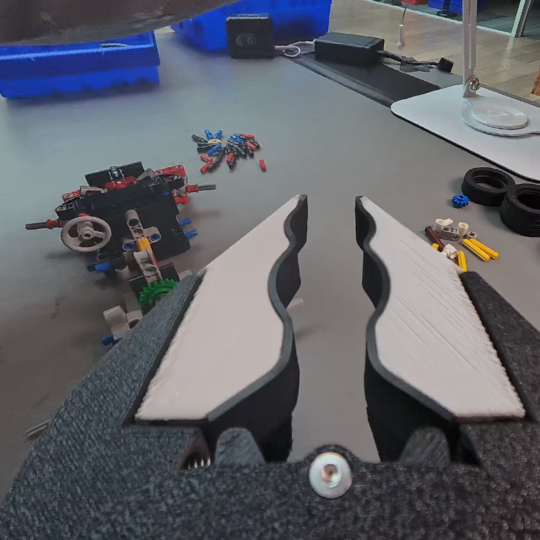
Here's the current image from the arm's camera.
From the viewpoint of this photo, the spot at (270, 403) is 0.074 metres away.
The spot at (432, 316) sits 0.078 metres from the camera.
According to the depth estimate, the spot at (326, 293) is 0.240 metres from the camera.
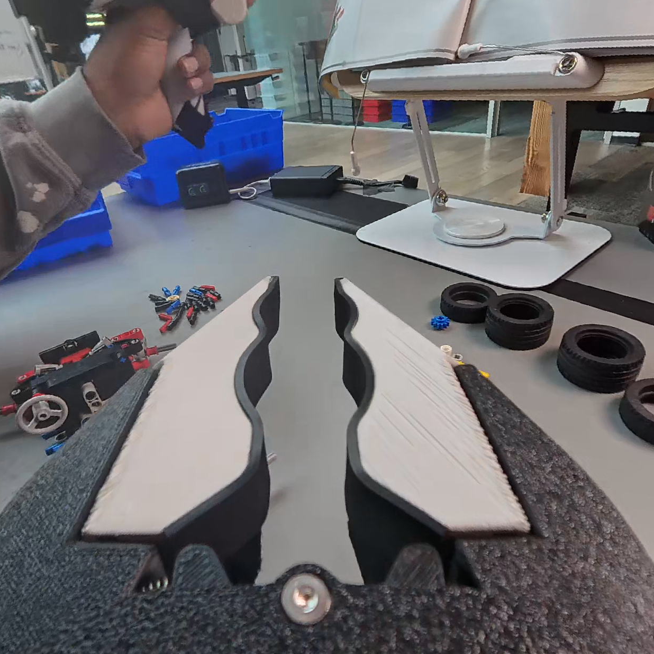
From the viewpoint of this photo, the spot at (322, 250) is 0.486 metres away.
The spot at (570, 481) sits 0.072 metres from the camera.
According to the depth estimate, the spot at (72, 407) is 0.249 metres from the camera.
